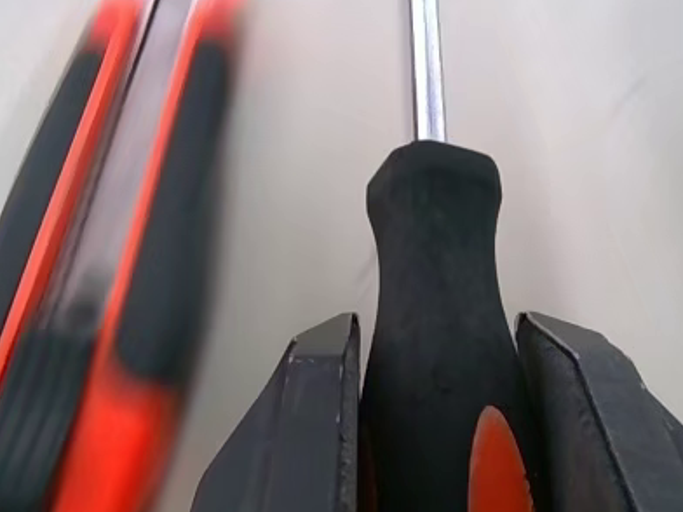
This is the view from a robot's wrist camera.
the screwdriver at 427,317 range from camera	8.6cm.
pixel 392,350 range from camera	8.5cm.
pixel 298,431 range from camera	6.8cm.
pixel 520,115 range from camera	14.8cm.
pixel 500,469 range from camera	7.3cm.
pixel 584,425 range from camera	6.8cm.
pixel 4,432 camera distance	9.4cm.
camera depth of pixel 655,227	13.4cm.
